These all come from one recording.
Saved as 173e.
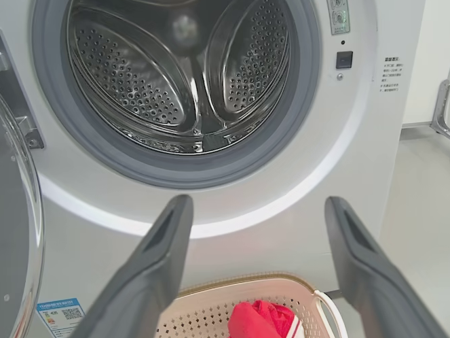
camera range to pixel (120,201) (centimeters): 46.5
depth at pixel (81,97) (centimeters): 40.2
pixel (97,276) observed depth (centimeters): 50.1
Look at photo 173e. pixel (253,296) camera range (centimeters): 51.8
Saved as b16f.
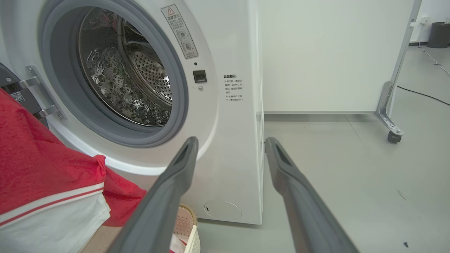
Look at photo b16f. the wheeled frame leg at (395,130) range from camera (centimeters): 68.7
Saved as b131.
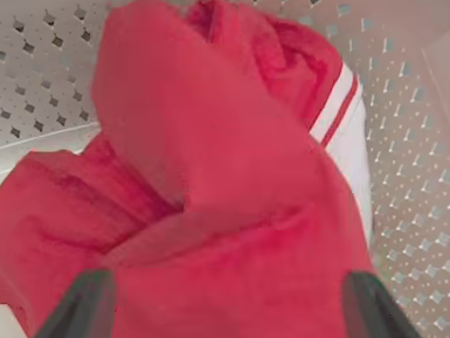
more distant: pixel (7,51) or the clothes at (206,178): pixel (7,51)
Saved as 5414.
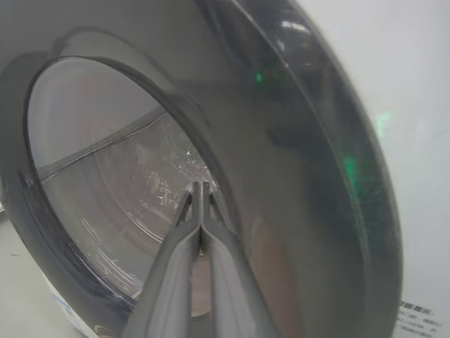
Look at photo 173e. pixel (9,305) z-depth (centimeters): 31.4
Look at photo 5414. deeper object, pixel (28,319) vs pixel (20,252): pixel (20,252)
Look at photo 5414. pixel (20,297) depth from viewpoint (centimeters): 58.9
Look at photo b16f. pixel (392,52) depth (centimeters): 64.2
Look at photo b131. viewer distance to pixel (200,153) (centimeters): 15.5
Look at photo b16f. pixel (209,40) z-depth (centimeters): 23.4
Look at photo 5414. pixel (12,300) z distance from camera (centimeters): 57.6
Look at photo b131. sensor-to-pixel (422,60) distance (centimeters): 19.2
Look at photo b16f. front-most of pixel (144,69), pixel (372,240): pixel (372,240)
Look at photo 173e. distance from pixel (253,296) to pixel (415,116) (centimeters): 91.6
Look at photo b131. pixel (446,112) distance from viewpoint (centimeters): 18.8
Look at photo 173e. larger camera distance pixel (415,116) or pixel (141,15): pixel (415,116)
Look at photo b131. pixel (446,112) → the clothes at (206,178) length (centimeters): 8.7
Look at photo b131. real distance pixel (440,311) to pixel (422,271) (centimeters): 1.6
